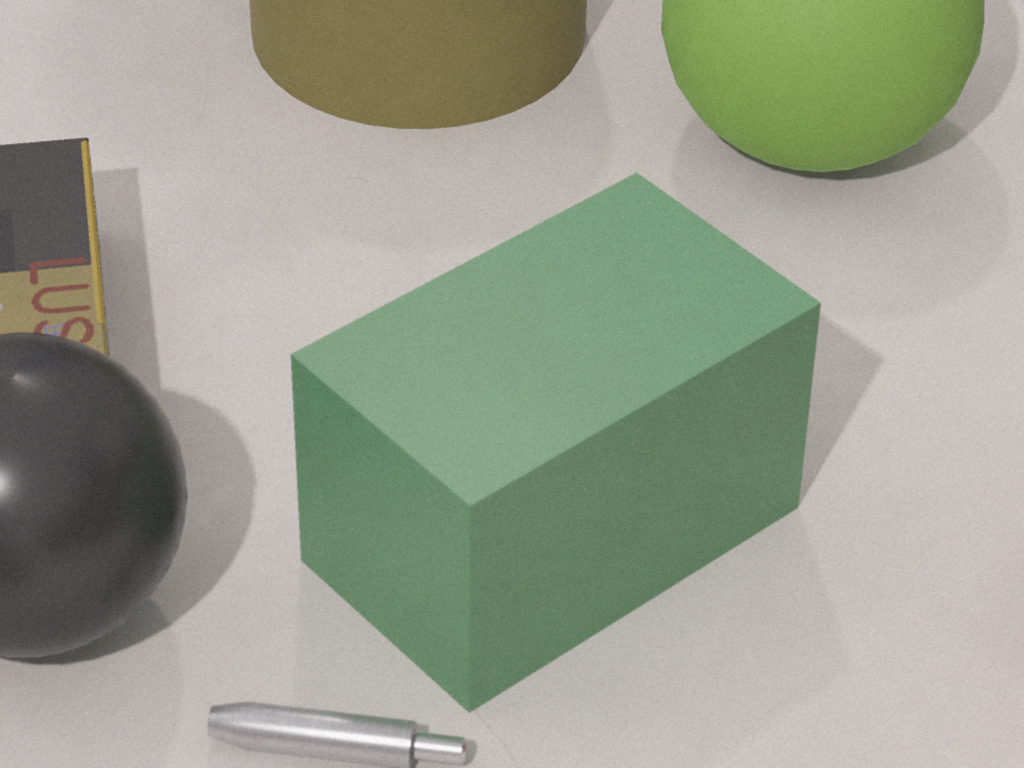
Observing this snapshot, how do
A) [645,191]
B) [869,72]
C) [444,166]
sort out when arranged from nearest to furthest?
[645,191] → [869,72] → [444,166]

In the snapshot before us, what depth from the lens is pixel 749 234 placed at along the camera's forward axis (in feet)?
2.35

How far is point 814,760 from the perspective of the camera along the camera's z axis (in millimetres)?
590

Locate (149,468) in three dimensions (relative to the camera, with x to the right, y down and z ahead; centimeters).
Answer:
(-7.2, 1.7, 57.9)

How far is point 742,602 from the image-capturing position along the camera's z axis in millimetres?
623

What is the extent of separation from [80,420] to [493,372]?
0.08m

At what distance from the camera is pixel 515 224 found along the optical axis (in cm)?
71.8

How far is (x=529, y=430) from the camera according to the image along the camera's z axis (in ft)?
1.88

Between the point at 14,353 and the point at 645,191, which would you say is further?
the point at 645,191

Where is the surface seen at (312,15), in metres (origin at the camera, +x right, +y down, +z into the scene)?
(-0.050, -0.093, 0.732)

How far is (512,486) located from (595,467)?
0.077 ft

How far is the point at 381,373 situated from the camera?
0.59 metres

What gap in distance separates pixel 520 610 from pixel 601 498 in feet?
0.09

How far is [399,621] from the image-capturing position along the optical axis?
0.60 m

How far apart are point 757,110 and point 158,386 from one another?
15.8 cm

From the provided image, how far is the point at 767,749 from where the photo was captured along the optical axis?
0.59 metres

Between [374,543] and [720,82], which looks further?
[720,82]
